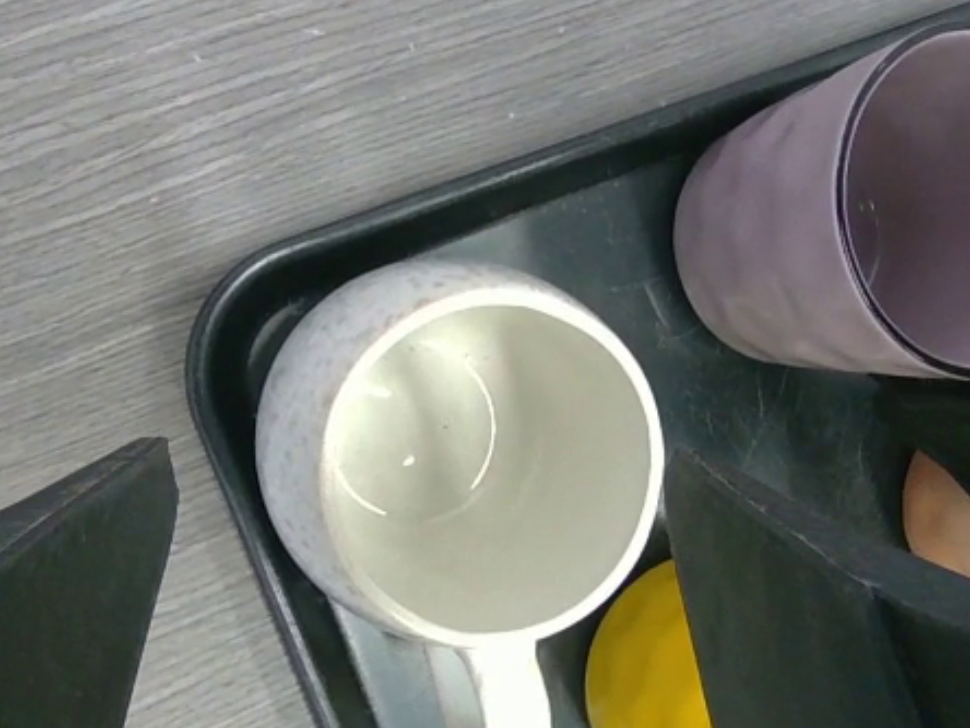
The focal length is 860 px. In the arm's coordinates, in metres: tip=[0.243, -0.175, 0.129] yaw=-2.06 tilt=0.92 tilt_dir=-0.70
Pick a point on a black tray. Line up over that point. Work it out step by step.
Black tray: at (577, 215)
Spot straight below the gripper: (324, 419)
Gap right in the picture ≈ 0.081 m
Gap up in the picture ≈ 0.066 m
Picture right, in the arm's axes = (cos(yaw), sin(yaw)) = (cos(-2.06), sin(-2.06)) = (-0.470, -0.883)
Picture up, in the arm's axes = (-sin(yaw), cos(yaw)) = (0.883, -0.470)
Move = gap right × picture right + gap up × picture up = 0.081 × (-0.470, -0.883) + 0.066 × (0.883, -0.470) = (0.020, -0.103) m
Target = tip + move = (0.243, -0.175) + (0.020, -0.103) = (0.263, -0.278) m
Length of the move = √(0.020² + (-0.103)²) = 0.105 m
Lined up before moving (within 0.02 m)? 0.105 ≥ 0.02, so no
